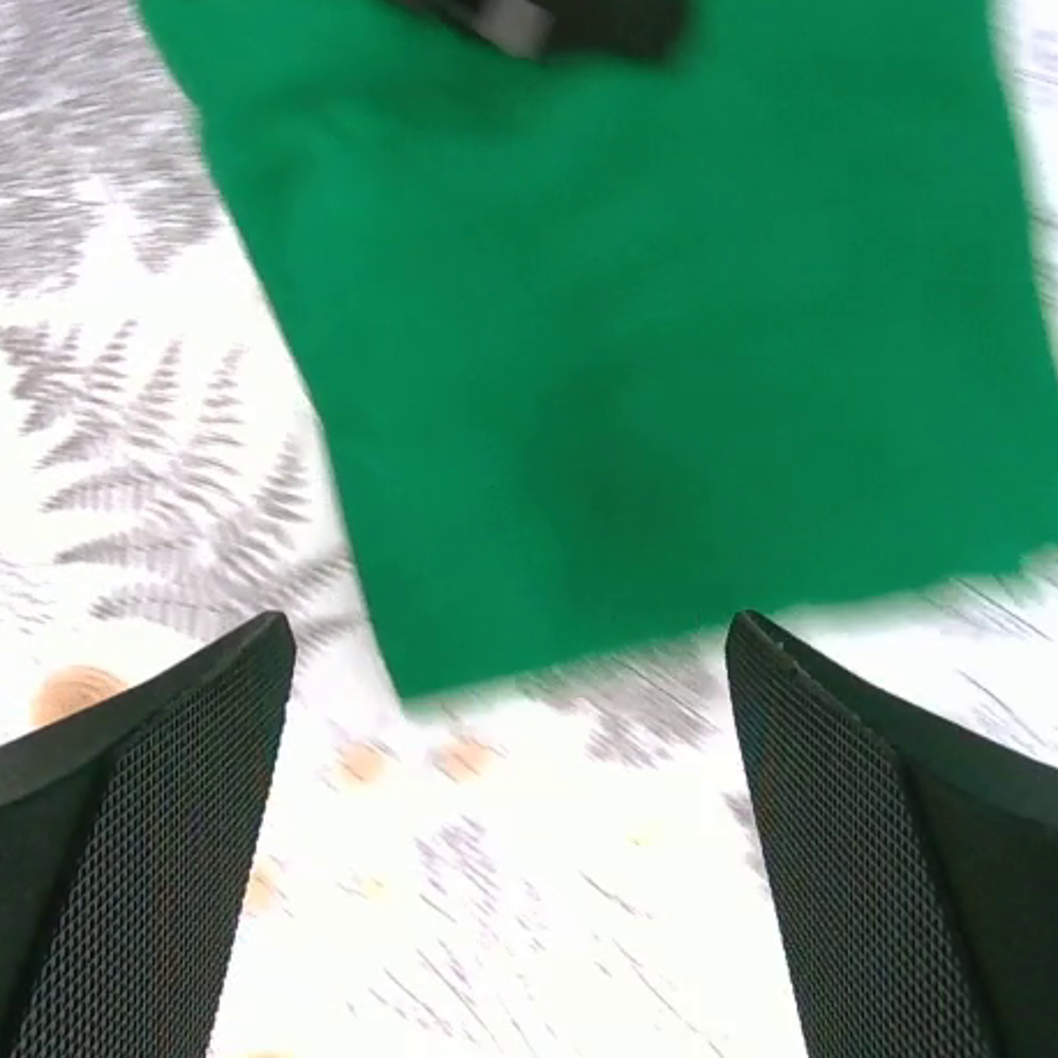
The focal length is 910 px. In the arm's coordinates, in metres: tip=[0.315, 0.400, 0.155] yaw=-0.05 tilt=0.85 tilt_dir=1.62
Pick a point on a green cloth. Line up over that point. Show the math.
Green cloth: pixel (671, 347)
Where the gripper would land: (557, 565)
Gap right in the picture ≈ 0.034 m
Gap up in the picture ≈ 0.065 m
Picture right, in the arm's axes = (cos(yaw), sin(yaw)) = (cos(-0.05), sin(-0.05)) = (0.999, -0.050)
Picture up, in the arm's axes = (-sin(yaw), cos(yaw)) = (0.050, 0.999)
Move = gap right × picture right + gap up × picture up = 0.034 × (0.999, -0.050) + 0.065 × (0.050, 0.999) = (0.037, 0.063) m
New position = tip + move = (0.315, 0.400) + (0.037, 0.063) = (0.352, 0.463) m
Length of the move = √(0.037² + 0.063²) = 0.073 m
Lined up before moving (within 0.02 m)? 0.073 ≥ 0.02, so no
